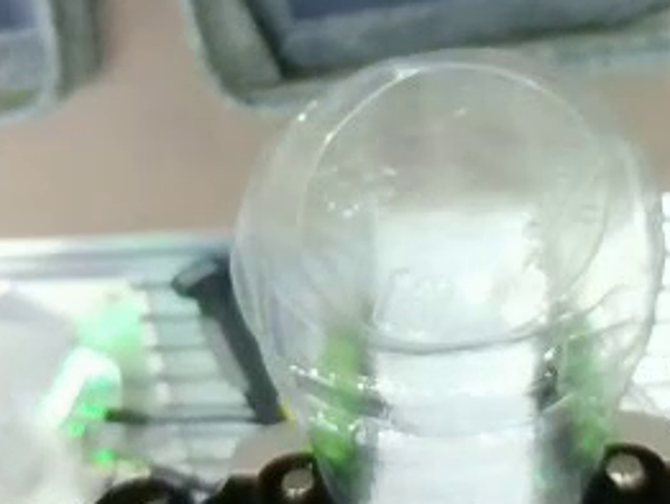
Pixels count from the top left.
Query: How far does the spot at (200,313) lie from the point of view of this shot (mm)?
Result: 726 millimetres.
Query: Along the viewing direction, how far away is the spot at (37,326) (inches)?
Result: 30.1 inches.
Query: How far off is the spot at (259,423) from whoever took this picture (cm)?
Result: 76.9 centimetres.
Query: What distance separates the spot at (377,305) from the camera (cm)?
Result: 9.5 centimetres.
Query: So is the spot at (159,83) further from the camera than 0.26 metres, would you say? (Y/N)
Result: Y.
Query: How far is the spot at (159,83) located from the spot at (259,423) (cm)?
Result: 34.0 centimetres.
